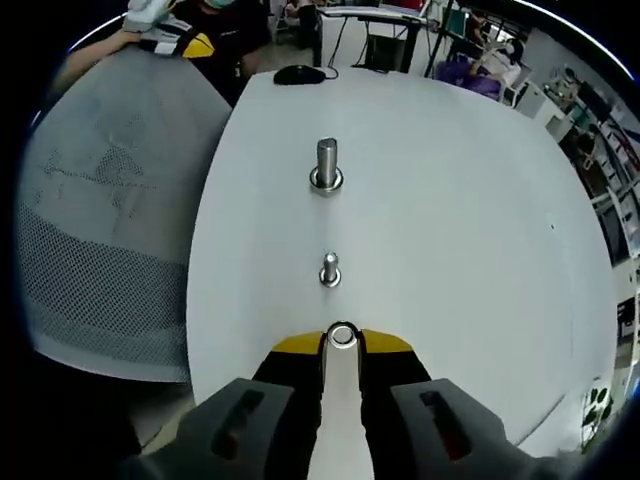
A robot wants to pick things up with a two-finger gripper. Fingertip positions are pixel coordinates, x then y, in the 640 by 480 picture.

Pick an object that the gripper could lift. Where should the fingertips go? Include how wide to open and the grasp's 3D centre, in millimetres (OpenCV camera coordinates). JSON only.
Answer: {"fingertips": [[307, 165], [346, 166]], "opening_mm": 40, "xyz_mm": [-6, -76, 207]}

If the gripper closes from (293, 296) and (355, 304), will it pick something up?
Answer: No

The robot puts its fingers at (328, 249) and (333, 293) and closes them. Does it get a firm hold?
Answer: Yes

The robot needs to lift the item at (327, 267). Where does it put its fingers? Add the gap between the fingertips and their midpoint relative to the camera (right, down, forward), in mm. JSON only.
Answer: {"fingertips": [[310, 273], [348, 267]], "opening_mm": 31, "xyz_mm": [-3, 25, 171]}

